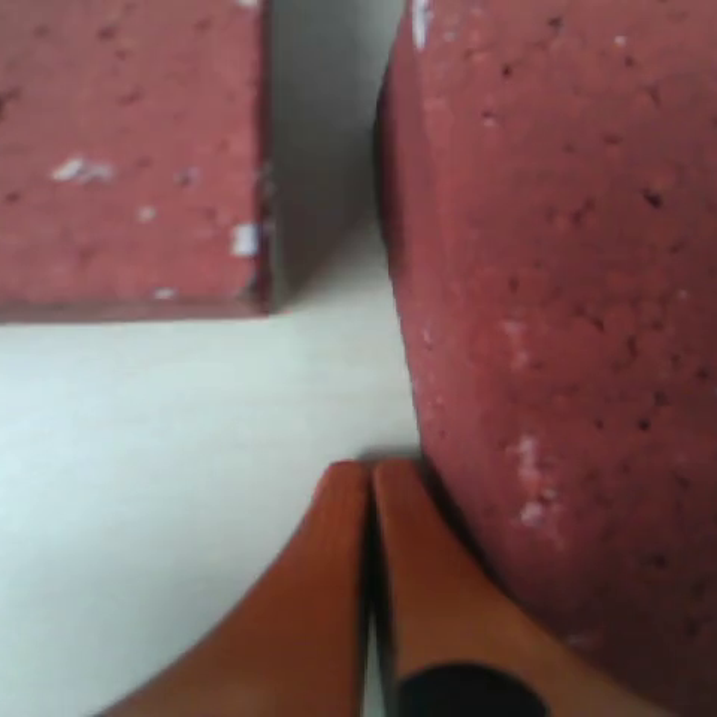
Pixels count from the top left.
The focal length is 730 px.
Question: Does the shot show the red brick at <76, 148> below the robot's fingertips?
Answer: no

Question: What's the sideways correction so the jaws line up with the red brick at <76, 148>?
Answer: left 0.030 m

